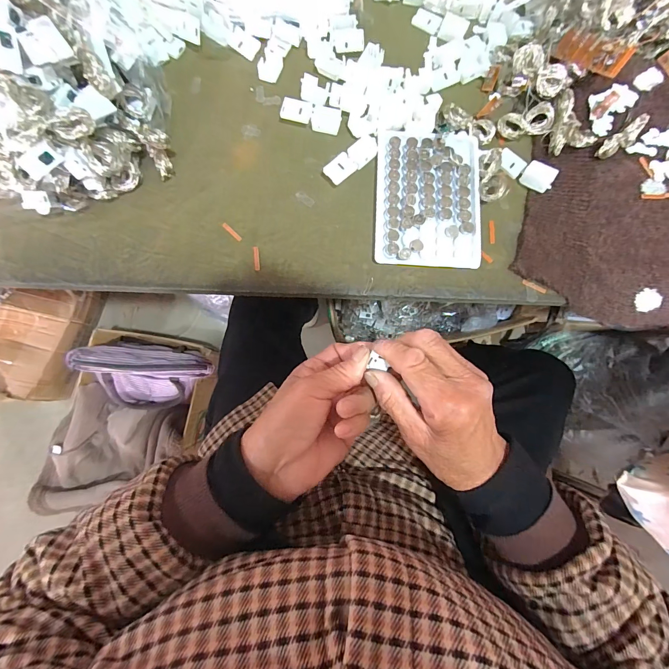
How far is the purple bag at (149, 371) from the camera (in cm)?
76.3
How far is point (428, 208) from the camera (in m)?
0.295
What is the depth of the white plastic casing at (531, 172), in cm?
30.3
